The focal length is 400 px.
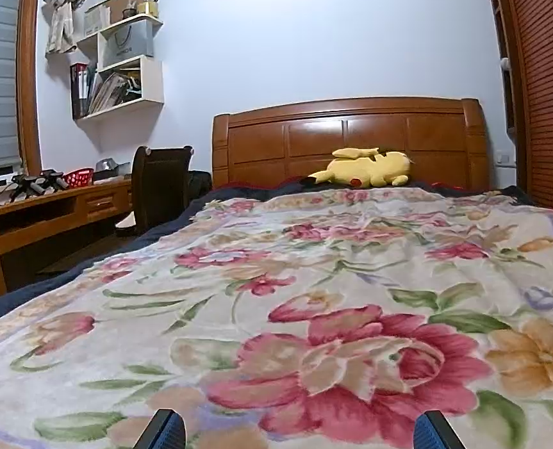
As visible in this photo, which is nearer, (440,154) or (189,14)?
(440,154)

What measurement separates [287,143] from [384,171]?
0.520 meters

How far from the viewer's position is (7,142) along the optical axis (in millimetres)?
1708

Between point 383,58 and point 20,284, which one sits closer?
point 20,284

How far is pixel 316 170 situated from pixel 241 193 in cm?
36.1

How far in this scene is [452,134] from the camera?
1.729m

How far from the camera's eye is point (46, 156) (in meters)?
1.941

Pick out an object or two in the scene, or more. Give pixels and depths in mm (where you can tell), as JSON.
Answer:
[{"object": "chair", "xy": [158, 179], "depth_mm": 1619}, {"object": "floral blanket", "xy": [334, 326]}, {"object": "yellow plush toy", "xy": [363, 168], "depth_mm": 1693}]

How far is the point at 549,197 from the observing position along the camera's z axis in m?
1.153

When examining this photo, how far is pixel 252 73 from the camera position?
204.3 cm

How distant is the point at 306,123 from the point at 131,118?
42.02 inches

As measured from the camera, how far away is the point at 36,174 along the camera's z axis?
1824 millimetres

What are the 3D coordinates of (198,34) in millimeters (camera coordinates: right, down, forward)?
(-442, -1103, 2090)

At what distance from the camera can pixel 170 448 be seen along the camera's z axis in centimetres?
9.2

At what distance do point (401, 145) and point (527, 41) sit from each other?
777 mm

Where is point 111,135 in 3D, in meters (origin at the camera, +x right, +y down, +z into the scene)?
(-1.006, -0.588, 2.309)

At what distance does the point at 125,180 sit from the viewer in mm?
2021
